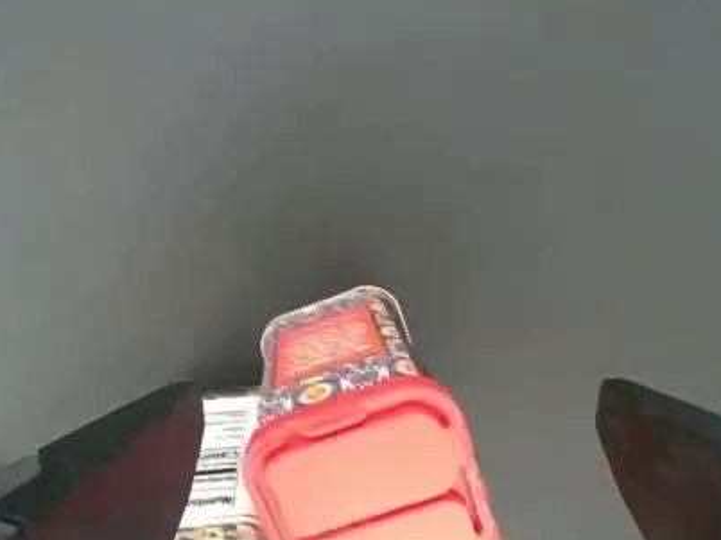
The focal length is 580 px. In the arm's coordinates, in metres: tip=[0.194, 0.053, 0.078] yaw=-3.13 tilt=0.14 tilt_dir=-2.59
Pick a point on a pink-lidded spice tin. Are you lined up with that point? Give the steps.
Pink-lidded spice tin: pixel (364, 460)
Where the gripper would land: (383, 387)
Offset right in the image: about -0.004 m
Offset up in the image: about -0.014 m
Image right, in the arm's axes = (cos(yaw), sin(yaw)) = (cos(-3.13), sin(-3.13)) = (-1.000, -0.012)
Image up, in the arm's axes = (-sin(yaw), cos(yaw)) = (0.012, -1.000)
Move = offset right * image right + offset up * image up = -0.004 * (-1.000, -0.012) + (-0.014) * (0.012, -1.000) = (0.004, 0.014) m
Goal = tip + move = (0.194, 0.053) + (0.004, 0.014) = (0.198, 0.067) m
Distance to move = sqrt(0.004^2 + 0.014^2) = 0.015 m
Lined up (within 0.02 m)? 0.015 < 0.02, so yes
